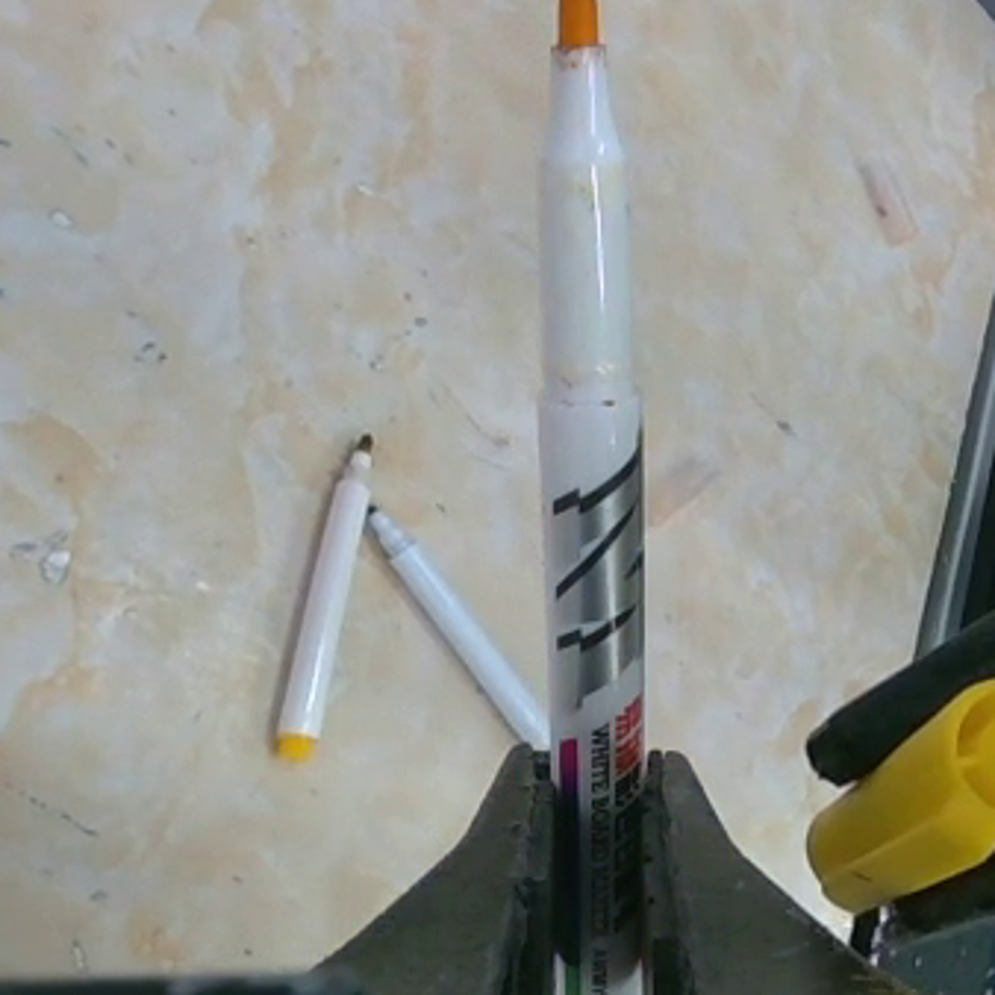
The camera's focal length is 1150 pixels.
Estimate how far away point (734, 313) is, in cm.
40.0
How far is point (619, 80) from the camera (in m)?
0.389
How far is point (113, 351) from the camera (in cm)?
27.2
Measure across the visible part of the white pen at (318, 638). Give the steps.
Physical size ≈ 8.7 cm
Endpoints: (292, 759), (363, 437)
Apparent size = √((363 - 292)² + (759 - 437)²) = 330 px
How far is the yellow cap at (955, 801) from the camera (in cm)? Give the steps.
Physical size ≈ 1.1 cm
Endpoints: (918, 732), (987, 859)
Apparent size = √((987 - 918)² + (859 - 732)²) = 145 px
Distance from the camera = focal length × physical size / apparent size = 1150 × 1.1 / 145 = 8.7 cm
